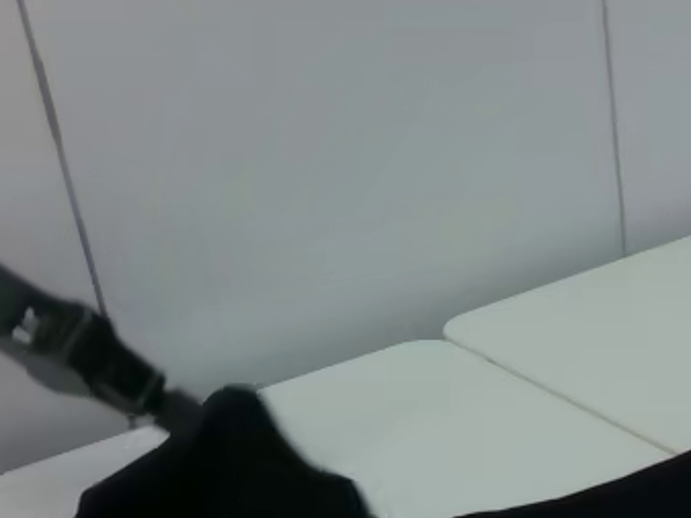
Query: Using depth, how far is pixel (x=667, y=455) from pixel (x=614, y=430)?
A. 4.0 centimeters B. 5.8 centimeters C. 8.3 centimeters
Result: A
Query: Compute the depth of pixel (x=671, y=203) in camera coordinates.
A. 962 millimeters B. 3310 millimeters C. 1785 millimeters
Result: A
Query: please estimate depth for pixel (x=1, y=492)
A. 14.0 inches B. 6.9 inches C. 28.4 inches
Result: C
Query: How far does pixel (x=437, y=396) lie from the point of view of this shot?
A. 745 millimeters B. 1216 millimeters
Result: A
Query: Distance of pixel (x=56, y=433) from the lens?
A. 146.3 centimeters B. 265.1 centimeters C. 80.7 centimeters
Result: C
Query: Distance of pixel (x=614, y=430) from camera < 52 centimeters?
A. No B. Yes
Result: A
